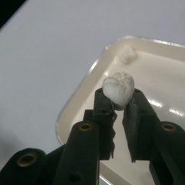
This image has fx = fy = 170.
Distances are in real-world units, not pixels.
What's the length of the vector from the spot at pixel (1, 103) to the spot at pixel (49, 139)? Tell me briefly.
13 cm
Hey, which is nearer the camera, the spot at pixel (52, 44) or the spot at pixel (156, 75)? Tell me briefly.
That would be the spot at pixel (156, 75).
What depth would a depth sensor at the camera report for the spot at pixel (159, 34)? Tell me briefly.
21 cm.
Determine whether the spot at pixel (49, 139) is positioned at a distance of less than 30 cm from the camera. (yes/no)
yes
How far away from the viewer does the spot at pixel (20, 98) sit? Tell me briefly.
I'd say 26 cm.
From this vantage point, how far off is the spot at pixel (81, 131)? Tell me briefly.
Depth: 7 cm.
